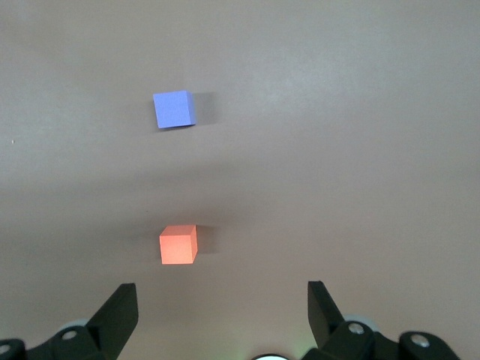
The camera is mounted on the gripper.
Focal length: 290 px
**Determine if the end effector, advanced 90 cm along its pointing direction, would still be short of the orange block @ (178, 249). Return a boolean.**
false

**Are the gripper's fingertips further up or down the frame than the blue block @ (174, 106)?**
down

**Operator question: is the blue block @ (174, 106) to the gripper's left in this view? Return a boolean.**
true

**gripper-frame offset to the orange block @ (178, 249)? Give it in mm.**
109 mm to the left, 121 mm down, 395 mm forward

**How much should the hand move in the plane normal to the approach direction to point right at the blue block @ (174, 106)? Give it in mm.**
105 mm to the left, 149 mm up

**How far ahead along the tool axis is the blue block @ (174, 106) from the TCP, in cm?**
36.8 cm

